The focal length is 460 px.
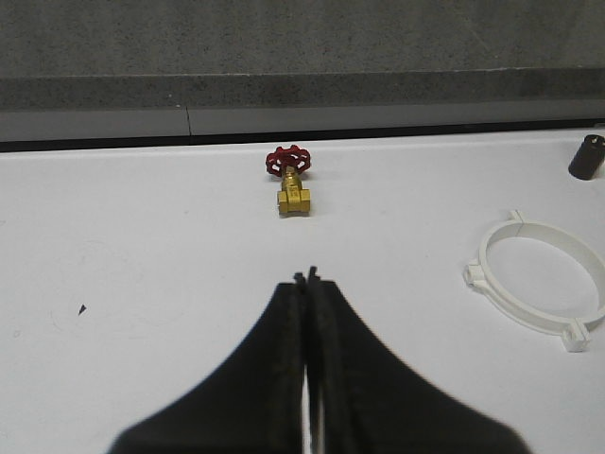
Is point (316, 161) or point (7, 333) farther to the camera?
point (316, 161)

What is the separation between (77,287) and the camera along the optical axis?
425 mm

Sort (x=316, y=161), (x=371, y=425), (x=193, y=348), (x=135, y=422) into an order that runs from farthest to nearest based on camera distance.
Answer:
(x=316, y=161), (x=193, y=348), (x=135, y=422), (x=371, y=425)

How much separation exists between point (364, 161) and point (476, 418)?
51.8 centimetres

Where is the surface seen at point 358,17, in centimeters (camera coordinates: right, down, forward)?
(6.6, -22.5, 55.7)

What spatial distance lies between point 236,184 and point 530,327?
0.329 meters

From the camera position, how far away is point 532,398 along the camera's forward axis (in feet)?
1.193

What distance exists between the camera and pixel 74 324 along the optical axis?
398 millimetres

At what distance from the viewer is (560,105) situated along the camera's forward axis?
2.038 ft

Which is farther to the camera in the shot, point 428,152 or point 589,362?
point 428,152

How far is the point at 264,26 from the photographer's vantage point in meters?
0.537

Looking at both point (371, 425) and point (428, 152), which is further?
point (428, 152)

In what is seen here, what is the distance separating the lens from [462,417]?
0.063m

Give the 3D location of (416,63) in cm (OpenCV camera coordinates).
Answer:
(13.5, -16.9, 55.5)

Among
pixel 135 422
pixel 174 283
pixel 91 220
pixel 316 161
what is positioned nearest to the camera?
pixel 135 422

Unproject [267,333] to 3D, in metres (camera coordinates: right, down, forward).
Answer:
(-0.007, 0.026, 0.094)

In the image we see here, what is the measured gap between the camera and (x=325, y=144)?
1.949 ft

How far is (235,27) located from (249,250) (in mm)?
257

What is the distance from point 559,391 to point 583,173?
0.948 ft

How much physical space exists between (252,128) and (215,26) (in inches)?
5.01

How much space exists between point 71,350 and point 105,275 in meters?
0.076

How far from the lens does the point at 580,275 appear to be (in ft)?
1.490

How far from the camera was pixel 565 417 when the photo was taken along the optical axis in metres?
0.354
